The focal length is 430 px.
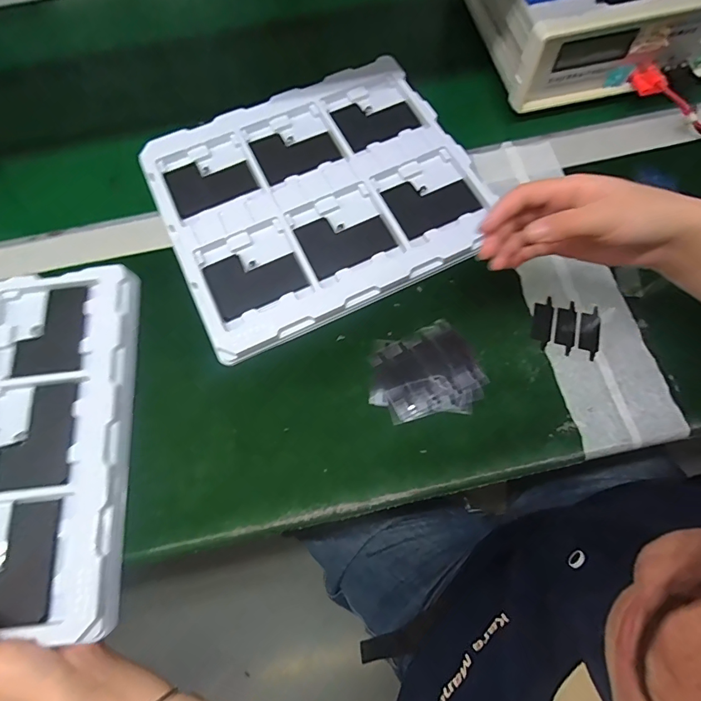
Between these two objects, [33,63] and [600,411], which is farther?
[33,63]

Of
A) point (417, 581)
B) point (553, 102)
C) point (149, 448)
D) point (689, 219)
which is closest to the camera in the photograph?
point (689, 219)

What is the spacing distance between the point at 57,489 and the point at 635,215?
1.589 ft

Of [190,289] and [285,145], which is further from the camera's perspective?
[285,145]

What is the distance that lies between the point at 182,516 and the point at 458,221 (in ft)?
1.24

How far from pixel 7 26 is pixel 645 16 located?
79.8cm

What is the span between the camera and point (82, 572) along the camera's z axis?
334 millimetres

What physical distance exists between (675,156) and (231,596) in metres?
1.14

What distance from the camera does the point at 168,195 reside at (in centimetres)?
45.7

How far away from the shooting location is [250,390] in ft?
1.29

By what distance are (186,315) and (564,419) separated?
365mm

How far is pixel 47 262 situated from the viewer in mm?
446

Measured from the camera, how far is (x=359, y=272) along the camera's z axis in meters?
0.42

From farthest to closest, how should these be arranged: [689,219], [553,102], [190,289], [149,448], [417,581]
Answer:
[417,581], [553,102], [190,289], [149,448], [689,219]

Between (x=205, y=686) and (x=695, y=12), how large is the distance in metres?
1.30

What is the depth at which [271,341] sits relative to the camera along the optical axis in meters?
0.40

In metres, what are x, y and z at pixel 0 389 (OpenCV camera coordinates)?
(-0.318, 0.036, 0.388)

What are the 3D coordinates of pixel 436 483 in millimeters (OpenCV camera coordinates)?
(73, 113, 364)

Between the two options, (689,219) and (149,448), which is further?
(149,448)

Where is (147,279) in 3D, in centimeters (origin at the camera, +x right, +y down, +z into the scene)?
(-20.8, -7.2, 43.6)

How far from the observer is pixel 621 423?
0.37 metres

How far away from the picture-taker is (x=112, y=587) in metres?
0.34

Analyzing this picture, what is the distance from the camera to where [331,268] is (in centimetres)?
42.5
